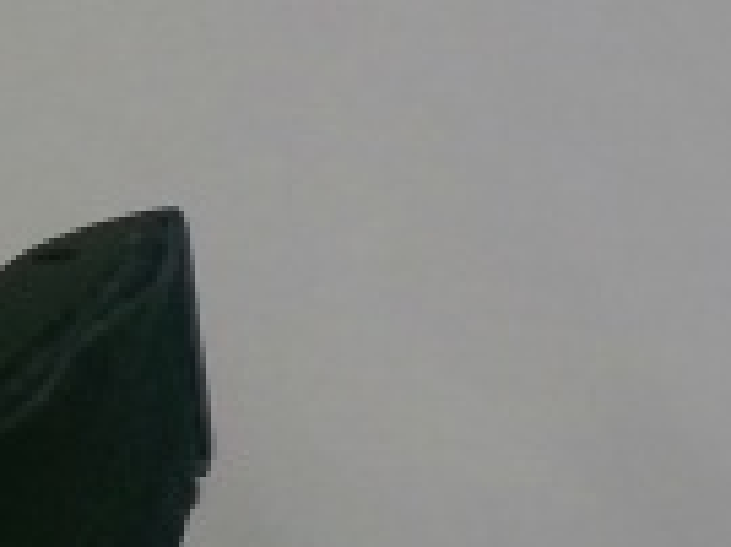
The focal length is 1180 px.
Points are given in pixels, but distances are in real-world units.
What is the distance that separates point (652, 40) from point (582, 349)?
0.344 ft

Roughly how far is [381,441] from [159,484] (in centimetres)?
10.3

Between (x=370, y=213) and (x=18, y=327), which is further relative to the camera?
(x=370, y=213)

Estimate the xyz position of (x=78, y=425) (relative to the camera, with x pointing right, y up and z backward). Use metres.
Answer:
(-0.017, -0.009, -0.080)

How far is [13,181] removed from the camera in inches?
8.54

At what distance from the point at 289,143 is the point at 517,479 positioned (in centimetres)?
8.3

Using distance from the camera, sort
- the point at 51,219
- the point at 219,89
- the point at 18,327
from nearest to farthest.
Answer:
the point at 18,327, the point at 51,219, the point at 219,89

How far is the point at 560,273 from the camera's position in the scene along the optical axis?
22.1cm

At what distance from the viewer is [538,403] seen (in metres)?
0.199

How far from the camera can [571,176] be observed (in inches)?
9.44

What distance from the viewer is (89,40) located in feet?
0.806

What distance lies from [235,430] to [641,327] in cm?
7.6

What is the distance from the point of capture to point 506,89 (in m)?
0.256

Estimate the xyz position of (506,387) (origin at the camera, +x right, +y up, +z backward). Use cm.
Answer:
(2.4, -1.9, -20.0)

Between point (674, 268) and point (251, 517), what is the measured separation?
3.78 inches

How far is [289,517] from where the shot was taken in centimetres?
18.0

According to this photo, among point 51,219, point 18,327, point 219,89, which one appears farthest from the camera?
point 219,89

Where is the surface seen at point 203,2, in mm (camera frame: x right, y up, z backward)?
(-33, 58, -260)

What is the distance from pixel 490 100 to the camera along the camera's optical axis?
25.3 cm

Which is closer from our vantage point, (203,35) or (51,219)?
(51,219)

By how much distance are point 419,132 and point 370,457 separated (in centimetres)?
7.9

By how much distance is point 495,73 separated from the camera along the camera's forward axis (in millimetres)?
259
